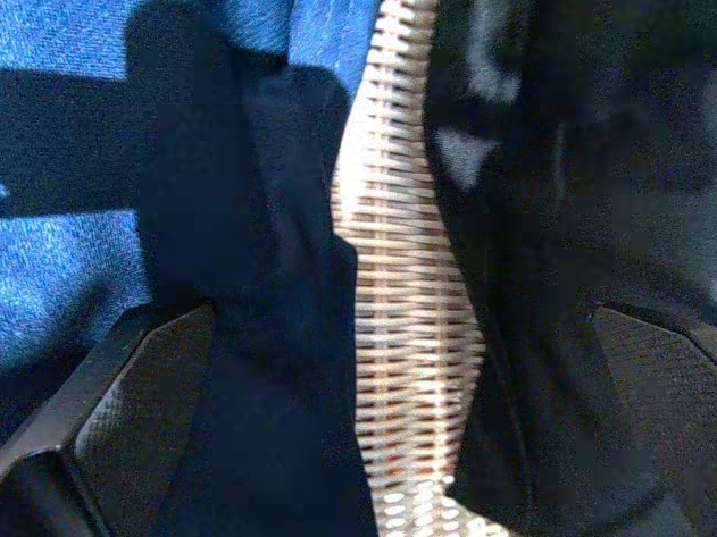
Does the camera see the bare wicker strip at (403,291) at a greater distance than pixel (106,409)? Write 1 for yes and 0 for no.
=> 1
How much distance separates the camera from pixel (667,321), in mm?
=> 82 millimetres
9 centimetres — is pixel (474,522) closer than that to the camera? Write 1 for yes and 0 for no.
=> 0
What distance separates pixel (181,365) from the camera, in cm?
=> 8.9 centimetres
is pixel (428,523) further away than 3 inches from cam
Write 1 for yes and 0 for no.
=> 1
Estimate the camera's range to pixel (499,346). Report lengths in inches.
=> 5.8 inches
